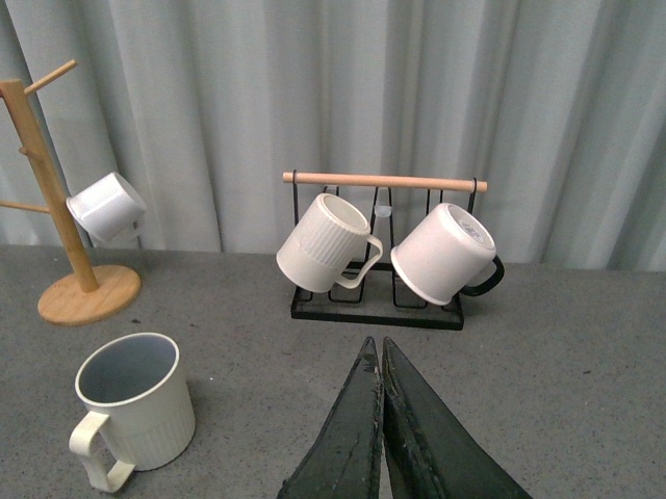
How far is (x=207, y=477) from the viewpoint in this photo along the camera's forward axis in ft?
1.193

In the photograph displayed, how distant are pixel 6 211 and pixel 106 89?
11.72 inches

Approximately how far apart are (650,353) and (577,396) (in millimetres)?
138

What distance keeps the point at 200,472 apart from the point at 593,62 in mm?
662

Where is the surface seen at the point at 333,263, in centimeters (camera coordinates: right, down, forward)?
(0.0, 1.0, 48.3)

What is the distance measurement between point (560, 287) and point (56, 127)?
0.765 metres

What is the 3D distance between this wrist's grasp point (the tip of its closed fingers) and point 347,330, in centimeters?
43.9

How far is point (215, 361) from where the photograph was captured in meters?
0.485

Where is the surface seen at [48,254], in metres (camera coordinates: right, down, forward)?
(-0.485, -0.001, 0.697)

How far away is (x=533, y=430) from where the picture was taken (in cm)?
40.3

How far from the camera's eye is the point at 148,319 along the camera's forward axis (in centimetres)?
55.1

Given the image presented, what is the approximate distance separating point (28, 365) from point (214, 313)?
218 mm

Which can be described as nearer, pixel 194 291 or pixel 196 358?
pixel 196 358

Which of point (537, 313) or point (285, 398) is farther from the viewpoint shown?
point (537, 313)

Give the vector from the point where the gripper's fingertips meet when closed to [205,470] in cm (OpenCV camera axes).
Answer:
(-12.3, 17.2, 26.9)

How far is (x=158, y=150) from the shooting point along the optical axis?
0.597 meters

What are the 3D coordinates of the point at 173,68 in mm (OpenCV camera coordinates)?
(-210, -244, 538)

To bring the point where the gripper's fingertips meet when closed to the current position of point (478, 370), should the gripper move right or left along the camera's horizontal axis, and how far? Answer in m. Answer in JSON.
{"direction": "right", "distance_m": 0.157}

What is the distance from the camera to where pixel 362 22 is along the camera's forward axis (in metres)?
0.514

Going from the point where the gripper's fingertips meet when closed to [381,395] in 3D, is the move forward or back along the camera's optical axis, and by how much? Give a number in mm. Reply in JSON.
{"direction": "back", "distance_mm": 20}

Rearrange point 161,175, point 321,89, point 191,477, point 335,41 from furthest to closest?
point 161,175, point 321,89, point 335,41, point 191,477

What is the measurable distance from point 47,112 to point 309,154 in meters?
0.365

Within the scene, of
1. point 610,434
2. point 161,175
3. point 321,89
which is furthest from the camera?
point 161,175

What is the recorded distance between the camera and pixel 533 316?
21.93 inches

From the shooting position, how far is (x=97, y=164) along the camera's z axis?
616mm

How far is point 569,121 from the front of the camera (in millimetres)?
560

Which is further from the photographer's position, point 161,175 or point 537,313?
point 161,175
